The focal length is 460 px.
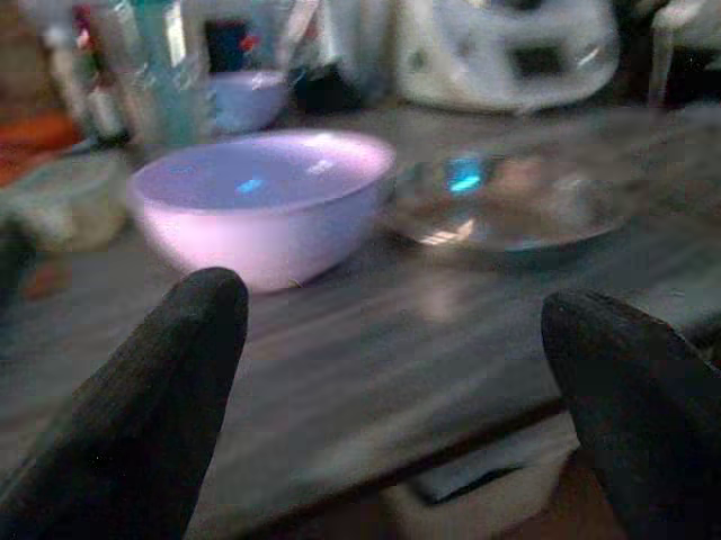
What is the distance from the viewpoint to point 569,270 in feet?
0.90

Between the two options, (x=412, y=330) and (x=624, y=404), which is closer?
(x=624, y=404)

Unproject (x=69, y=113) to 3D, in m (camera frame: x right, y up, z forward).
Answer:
(-0.393, 0.211, 0.608)

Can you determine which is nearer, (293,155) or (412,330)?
(412,330)

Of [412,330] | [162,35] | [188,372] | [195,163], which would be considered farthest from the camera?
[162,35]

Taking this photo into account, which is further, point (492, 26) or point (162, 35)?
point (492, 26)

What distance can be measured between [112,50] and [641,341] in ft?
1.58

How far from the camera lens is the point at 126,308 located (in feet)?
0.86

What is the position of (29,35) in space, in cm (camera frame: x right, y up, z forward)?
(-41.6, 29.4, 57.0)

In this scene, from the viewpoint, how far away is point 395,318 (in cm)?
24.2

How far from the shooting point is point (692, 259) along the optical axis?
27.9 centimetres

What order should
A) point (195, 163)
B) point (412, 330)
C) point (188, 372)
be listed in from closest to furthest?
1. point (188, 372)
2. point (412, 330)
3. point (195, 163)

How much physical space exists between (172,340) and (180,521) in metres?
0.03

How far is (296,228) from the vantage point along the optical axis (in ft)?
0.75

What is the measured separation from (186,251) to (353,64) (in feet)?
2.05

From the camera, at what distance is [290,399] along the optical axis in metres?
0.20

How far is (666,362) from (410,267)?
21.7cm

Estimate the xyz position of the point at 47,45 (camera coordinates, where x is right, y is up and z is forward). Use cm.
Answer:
(-40.4, 28.8, 58.3)

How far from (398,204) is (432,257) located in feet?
0.20

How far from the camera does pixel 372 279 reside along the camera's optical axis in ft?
0.90

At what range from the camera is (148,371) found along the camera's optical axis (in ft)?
0.21

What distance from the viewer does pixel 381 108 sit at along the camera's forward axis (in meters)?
0.72

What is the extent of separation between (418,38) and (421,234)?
48.1 cm
